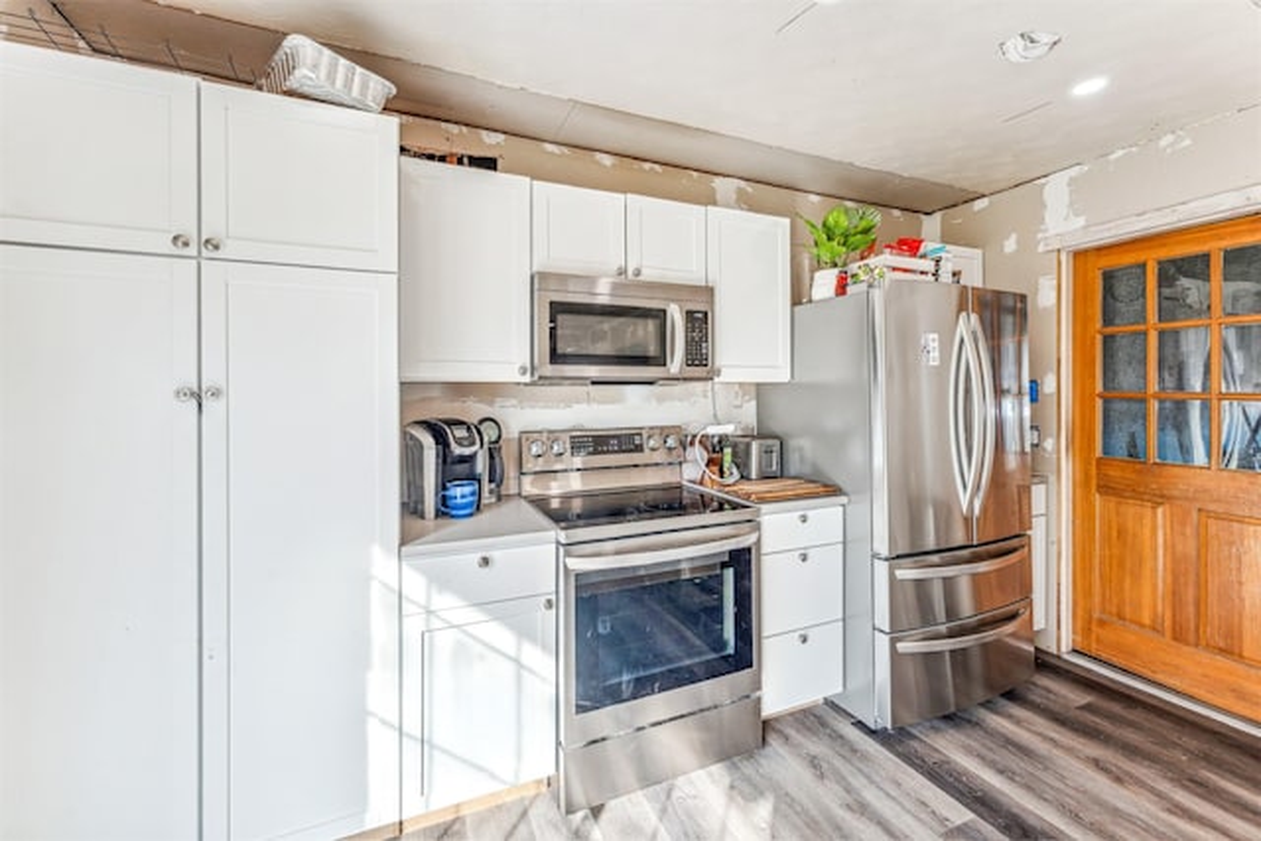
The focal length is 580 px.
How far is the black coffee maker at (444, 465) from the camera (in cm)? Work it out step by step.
Opposite edges: (439, 418), (439, 517)
Actual size ≈ 35.2 cm
Size in the image = 517 − 418 = 99 px
Depth = focal length × actual size / size in the image = 580 × 35.2 / 99 = 206.2 cm
